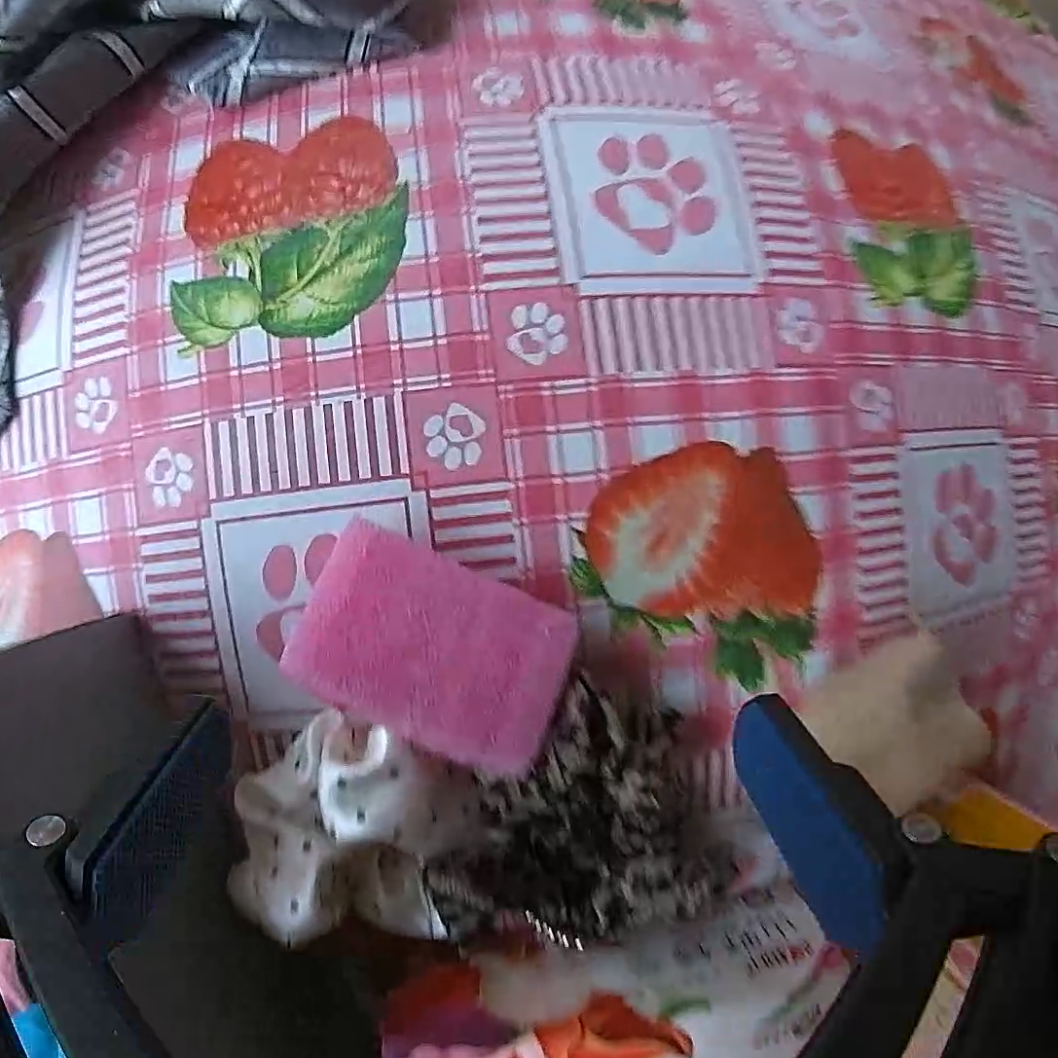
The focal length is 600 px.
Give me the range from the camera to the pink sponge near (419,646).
146 millimetres
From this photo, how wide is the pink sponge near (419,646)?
45 millimetres
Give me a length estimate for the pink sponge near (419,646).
67 millimetres
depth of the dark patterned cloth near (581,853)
158 millimetres
